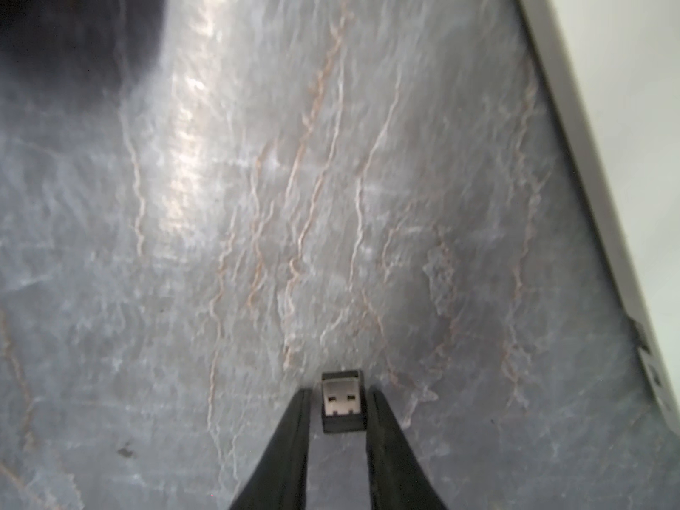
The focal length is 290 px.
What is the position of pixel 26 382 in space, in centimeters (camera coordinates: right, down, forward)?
(-10.0, 3.8, 9.0)

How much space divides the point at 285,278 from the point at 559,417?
10.5 cm

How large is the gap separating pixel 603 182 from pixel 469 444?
90 millimetres

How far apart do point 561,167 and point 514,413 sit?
77mm

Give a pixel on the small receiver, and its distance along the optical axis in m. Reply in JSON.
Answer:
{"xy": [342, 400], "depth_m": 0.091}

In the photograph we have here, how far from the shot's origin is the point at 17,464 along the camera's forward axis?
10.2cm

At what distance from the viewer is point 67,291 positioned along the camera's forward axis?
80 mm

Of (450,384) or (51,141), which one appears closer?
(51,141)

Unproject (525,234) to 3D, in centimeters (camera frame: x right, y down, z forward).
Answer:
(5.0, -0.5, 7.8)

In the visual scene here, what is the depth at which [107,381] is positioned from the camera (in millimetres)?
91

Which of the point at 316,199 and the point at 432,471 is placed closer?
the point at 316,199

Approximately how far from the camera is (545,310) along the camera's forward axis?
0.285 ft

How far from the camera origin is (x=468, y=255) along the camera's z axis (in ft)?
0.262

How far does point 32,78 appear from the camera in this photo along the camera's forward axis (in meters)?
0.062

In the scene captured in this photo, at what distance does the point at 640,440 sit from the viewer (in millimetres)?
108

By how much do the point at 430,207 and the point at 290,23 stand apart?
5.1 centimetres

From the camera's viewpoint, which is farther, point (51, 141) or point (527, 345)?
point (527, 345)

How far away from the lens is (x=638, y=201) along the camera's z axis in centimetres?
6.2
